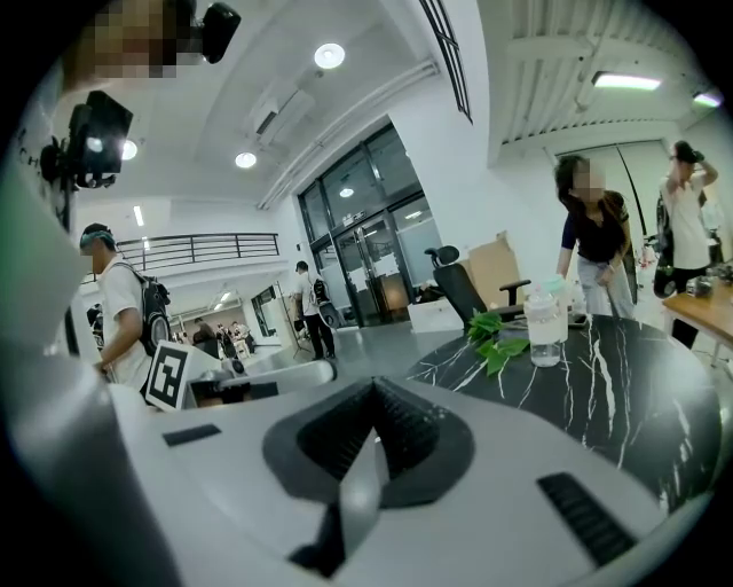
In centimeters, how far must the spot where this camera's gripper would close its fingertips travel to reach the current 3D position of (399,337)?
305.9

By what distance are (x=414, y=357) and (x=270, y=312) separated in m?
4.92

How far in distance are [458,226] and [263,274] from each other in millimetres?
5087

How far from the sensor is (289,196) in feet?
15.20

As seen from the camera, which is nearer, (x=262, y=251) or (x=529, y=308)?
(x=529, y=308)

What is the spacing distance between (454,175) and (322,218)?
3568 millimetres

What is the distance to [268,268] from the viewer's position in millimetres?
4582

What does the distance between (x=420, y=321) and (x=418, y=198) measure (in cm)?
246.6

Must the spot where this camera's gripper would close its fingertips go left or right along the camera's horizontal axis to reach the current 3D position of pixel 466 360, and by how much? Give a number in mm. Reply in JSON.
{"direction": "right", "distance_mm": 316}

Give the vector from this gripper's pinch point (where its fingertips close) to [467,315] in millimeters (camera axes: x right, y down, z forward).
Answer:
(615, 108, 891)

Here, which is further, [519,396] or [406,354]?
[406,354]

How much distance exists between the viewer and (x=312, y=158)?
12.606 ft

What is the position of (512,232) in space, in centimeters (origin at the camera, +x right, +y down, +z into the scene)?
(227.5, -93.6, 224.6)

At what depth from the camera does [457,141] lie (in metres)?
2.34

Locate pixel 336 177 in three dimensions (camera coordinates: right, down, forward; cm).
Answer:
(-98.0, -316.9, 428.3)

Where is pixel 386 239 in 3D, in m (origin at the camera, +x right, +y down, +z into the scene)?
(0.348, -1.159, 3.799)

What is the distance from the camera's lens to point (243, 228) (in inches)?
171.84

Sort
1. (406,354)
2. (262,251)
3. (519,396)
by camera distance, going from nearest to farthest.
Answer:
(519,396) → (406,354) → (262,251)

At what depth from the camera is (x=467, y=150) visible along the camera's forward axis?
2.30 m

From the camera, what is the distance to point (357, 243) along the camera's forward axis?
4.16 meters

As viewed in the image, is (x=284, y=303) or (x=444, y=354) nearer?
(x=444, y=354)

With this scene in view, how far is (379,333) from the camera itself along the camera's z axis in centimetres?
363.9

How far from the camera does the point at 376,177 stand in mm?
3636

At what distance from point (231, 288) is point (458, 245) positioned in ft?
19.97

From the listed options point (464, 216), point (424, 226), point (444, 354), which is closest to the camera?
point (444, 354)

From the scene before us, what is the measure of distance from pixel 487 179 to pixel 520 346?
3163 millimetres

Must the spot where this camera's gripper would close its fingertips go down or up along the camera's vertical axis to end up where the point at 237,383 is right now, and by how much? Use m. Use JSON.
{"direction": "down", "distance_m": 0.025}
